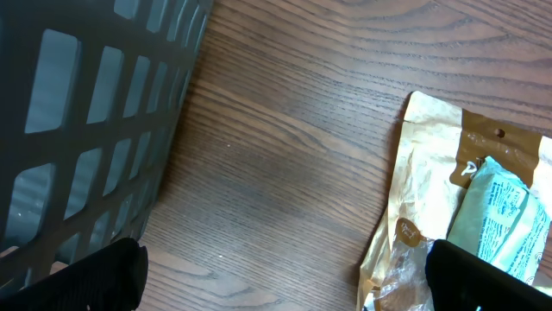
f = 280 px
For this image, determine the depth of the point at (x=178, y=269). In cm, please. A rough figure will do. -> Estimated at 27 centimetres.
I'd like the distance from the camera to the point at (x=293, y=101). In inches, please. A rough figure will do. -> It's 9 inches away.
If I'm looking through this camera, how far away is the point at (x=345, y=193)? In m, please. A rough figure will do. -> Maybe 0.25 metres.
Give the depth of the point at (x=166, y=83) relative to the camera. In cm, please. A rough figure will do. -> I'd estimate 18 centimetres.
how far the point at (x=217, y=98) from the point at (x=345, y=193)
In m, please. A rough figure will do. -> roughly 0.14 metres
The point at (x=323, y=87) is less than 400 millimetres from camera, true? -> yes
